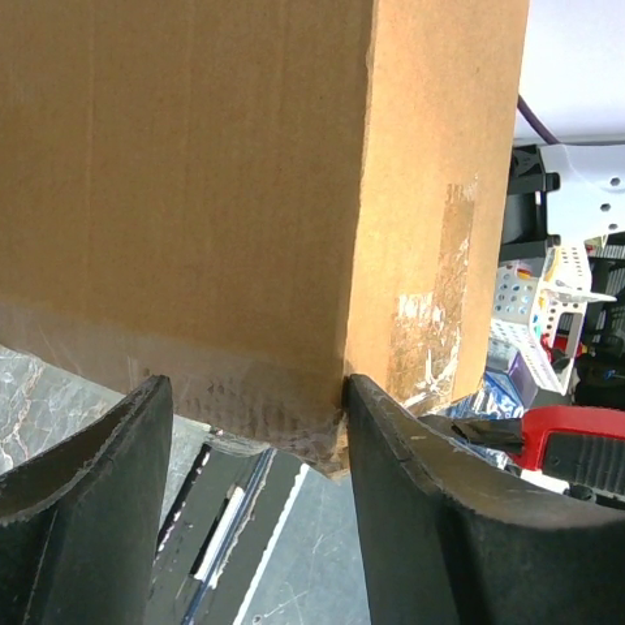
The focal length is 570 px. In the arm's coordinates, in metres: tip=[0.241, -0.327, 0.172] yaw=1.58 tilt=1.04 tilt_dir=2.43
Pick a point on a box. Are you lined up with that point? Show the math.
Box: at (251, 149)
Spot straight below the gripper: (106, 345)
Offset right in the picture ≈ 0.009 m
Offset up in the picture ≈ 0.062 m
Picture right, in the arm's axes = (cos(yaw), sin(yaw)) = (cos(1.58), sin(1.58)) = (-0.009, 1.000)
Picture up, in the arm's axes = (-sin(yaw), cos(yaw)) = (-1.000, -0.009)
Move = offset right * picture right + offset up * picture up = 0.009 * (-0.009, 1.000) + 0.062 * (-1.000, -0.009) = (-0.062, 0.008) m
New position = tip + move = (0.241, -0.327) + (-0.062, 0.008) = (0.179, -0.319) m
Length of the move = sqrt((-0.062)^2 + 0.008^2) = 0.063 m
Lined up (within 0.02 m)? 0.063 >= 0.02, so no
